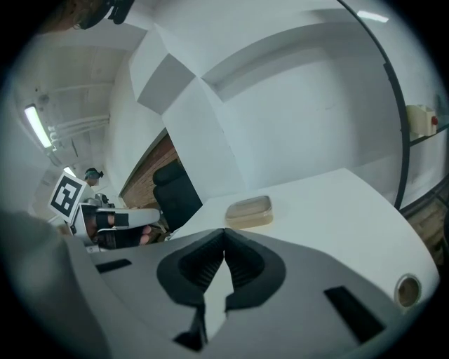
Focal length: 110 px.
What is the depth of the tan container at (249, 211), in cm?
34.6
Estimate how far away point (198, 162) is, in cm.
65.2
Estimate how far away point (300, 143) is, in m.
0.505
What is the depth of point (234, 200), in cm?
54.1
